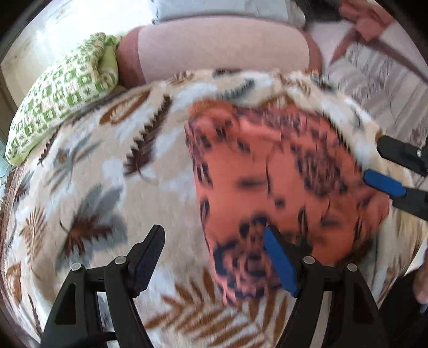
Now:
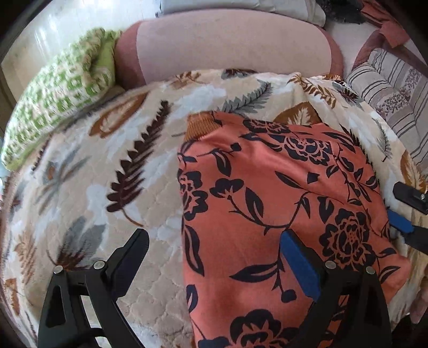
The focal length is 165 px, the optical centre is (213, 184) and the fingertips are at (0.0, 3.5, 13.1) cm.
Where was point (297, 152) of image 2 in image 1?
[274, 126]
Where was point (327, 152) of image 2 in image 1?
[297, 126]
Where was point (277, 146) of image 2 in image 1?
[259, 122]
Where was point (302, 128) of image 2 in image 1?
[280, 112]
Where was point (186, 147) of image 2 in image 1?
[193, 125]
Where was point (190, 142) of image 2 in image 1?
[196, 119]
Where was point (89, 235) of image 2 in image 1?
[107, 198]
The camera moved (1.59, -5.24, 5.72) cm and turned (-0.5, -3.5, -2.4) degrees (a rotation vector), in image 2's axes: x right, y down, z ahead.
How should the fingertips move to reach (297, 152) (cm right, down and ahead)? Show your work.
Same point in image 1: (274, 126)
Lens distortion: too large to triangulate
Depth ≈ 16.6 cm
Right of the camera ≈ 9.5 cm
Down from the camera ≈ -3.6 cm
Offset = (right, down, depth) - fingertips = (9.5, -3.6, 16.6) - (0.0, 3.5, 13.1) = (9.5, -7.1, 3.5) cm
Would closing now pinch that exact spot? no
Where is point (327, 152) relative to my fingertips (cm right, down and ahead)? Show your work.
Same point in image 1: (297, 126)
Lens distortion: too large to triangulate
Depth ≈ 15.8 cm
Right of the camera ≈ 13.4 cm
Down from the camera ≈ -3.7 cm
Offset = (right, down, depth) - fingertips = (13.4, -3.7, 15.8) - (0.0, 3.5, 13.1) = (13.4, -7.2, 2.7) cm
Would closing now pinch that exact spot? no
